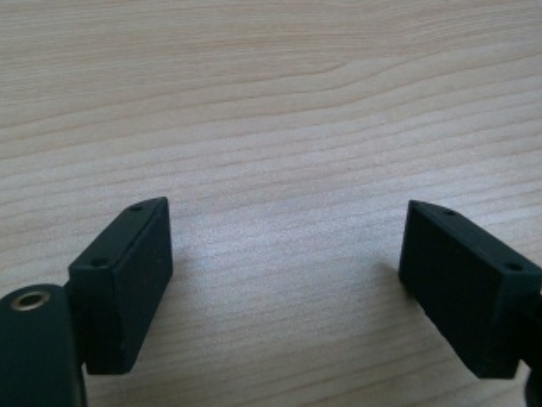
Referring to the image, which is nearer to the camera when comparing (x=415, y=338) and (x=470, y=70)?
(x=415, y=338)

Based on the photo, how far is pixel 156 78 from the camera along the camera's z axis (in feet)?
0.478

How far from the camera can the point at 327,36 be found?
16.2 centimetres

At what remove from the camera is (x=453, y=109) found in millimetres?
145

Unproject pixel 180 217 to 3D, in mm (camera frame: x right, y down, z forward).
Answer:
(-30, 5, 118)

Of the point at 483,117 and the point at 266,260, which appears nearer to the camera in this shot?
the point at 266,260

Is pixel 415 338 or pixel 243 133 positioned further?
pixel 243 133

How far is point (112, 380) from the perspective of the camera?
0.308 ft

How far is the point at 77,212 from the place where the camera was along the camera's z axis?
117 millimetres

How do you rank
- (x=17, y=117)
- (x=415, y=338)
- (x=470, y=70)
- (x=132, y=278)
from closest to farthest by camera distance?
(x=132, y=278)
(x=415, y=338)
(x=17, y=117)
(x=470, y=70)

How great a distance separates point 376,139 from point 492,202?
4.3cm

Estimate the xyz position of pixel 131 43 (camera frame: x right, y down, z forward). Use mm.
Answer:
(-60, -69, 155)

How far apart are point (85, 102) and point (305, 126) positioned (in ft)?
0.279

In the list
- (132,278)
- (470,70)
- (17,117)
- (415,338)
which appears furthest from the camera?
(470,70)

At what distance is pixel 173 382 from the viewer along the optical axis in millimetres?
95

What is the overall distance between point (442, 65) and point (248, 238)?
0.369 feet

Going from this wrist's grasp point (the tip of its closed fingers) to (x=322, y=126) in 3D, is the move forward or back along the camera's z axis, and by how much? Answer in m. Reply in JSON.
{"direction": "forward", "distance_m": 0.025}

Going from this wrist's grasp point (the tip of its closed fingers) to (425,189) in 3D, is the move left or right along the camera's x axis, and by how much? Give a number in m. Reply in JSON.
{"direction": "right", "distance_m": 0.049}

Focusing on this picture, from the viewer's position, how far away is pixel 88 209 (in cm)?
11.7

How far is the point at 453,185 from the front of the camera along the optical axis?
5.08 inches

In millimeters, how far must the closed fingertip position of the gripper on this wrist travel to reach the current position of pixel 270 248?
8

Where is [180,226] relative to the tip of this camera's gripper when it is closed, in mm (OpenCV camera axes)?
(-33, 0, 3)

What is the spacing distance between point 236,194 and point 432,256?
0.066 metres

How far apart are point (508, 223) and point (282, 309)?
80 millimetres

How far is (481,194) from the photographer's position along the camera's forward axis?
0.128 m

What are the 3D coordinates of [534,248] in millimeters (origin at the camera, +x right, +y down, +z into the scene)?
(83, 14, 119)

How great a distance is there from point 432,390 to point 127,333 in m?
0.079
